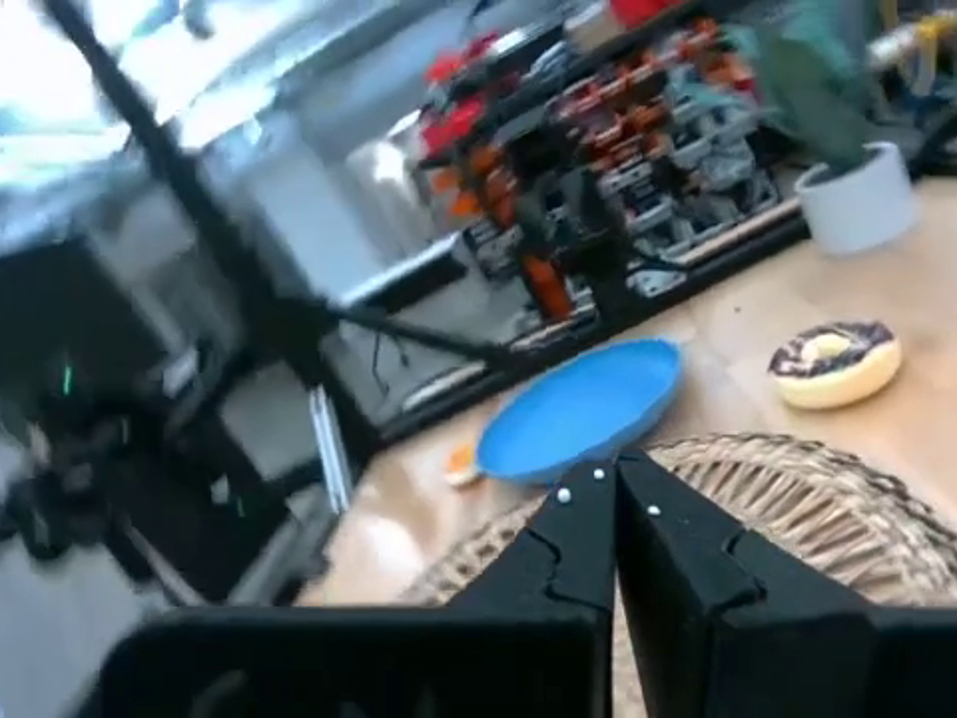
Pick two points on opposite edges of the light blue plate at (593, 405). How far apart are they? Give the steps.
Real span ≈ 18.9 cm
Edges: (481, 466), (680, 361)
Span in pixels = √((680 - 481)² + (466 - 361)²) = 225 px
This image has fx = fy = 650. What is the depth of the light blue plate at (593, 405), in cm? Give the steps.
Depth = focal length × real span / span in pixels = 650 × 18.9 / 225 = 54.6 cm
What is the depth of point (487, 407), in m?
0.760
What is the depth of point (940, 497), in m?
0.307
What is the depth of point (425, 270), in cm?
365.6
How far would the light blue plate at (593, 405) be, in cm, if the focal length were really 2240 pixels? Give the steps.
Depth = focal length × real span / span in pixels = 2240 × 18.9 / 225 = 188.2 cm
